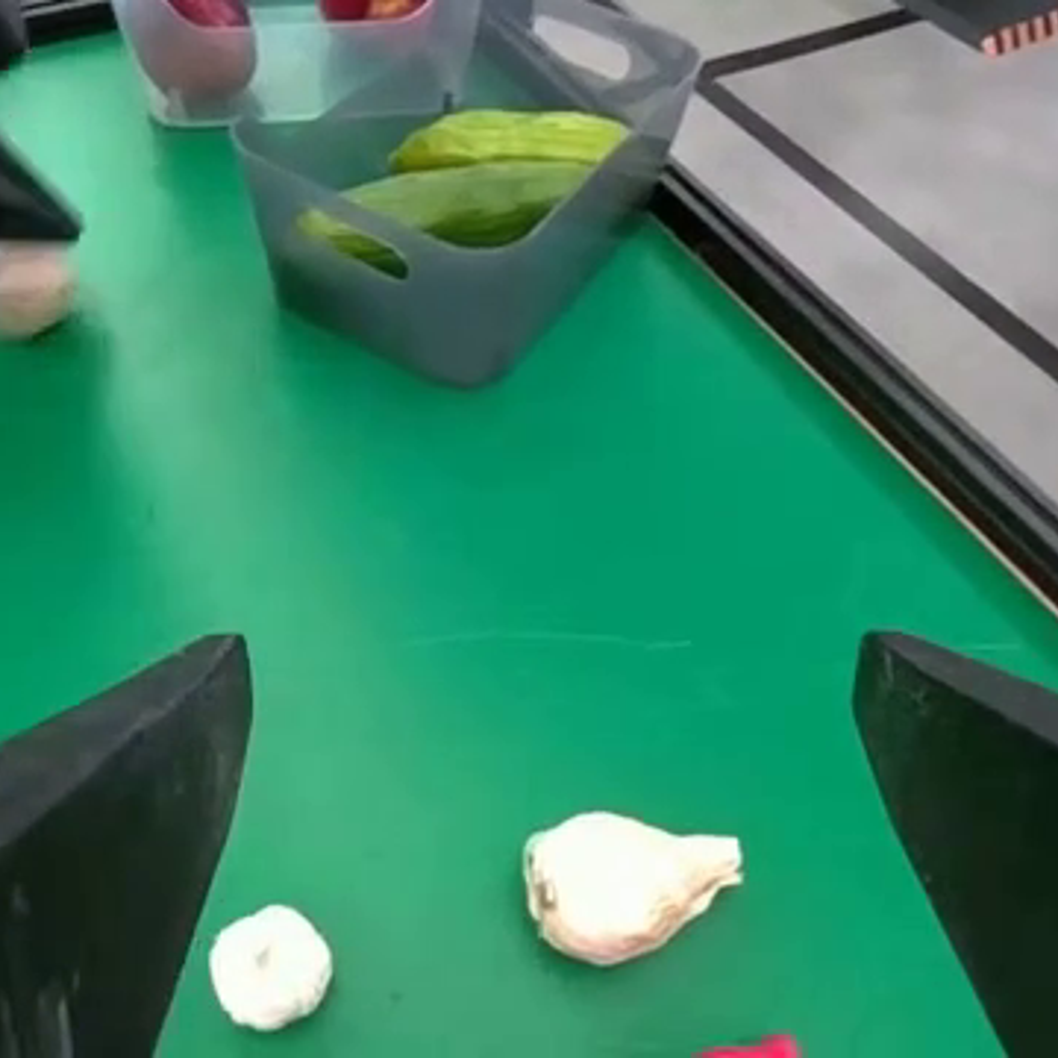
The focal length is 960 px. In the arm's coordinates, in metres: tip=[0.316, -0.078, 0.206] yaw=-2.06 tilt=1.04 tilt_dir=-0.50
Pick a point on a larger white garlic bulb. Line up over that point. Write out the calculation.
Larger white garlic bulb: pixel (627, 880)
Where the gripper would land: (474, 1052)
Gap right in the picture ≈ 0.042 m
Gap up in the picture ≈ 0.037 m
Picture right, in the arm's axes = (cos(yaw), sin(yaw)) = (cos(-2.06), sin(-2.06)) = (-0.470, -0.883)
Picture up, in the arm's axes = (-sin(yaw), cos(yaw)) = (0.883, -0.470)
Move = gap right · picture right + gap up · picture up = 0.042 · (-0.470, -0.883) + 0.037 · (0.883, -0.470) = (0.013, -0.054) m
Target = tip + move = (0.316, -0.078) + (0.013, -0.054) = (0.329, -0.132) m
Length of the move = √(0.013² + (-0.054)²) = 0.056 m
Lined up already (within 0.02 m)? 0.056 ≥ 0.02, so no
